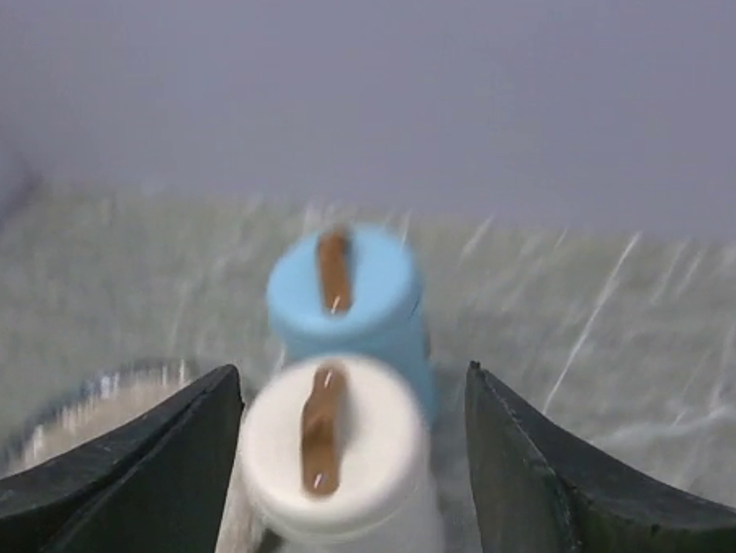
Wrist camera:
distance camera the surface at 444,103
Use centimetres. Number only.
Answer: 61.8
distance camera the surface at 174,168
Use centimetres. Number only.
Answer: 81.1
distance camera the surface at 57,348
Use centimetres. Number only.
Answer: 66.8
distance camera the surface at 111,467
Use centimetres. Number only.
Answer: 8.6
distance camera the surface at 493,49
Use centimetres. Number only.
Answer: 56.3
distance camera the surface at 270,197
Use centimetres. Number only.
Answer: 78.6
How far away from the viewer does the surface at 184,334 sit in centimetres? Number only.
Answer: 65.2
how far is it the surface at 270,197 to the surface at 184,334
Use centimetres. Number only.
Answer: 21.6
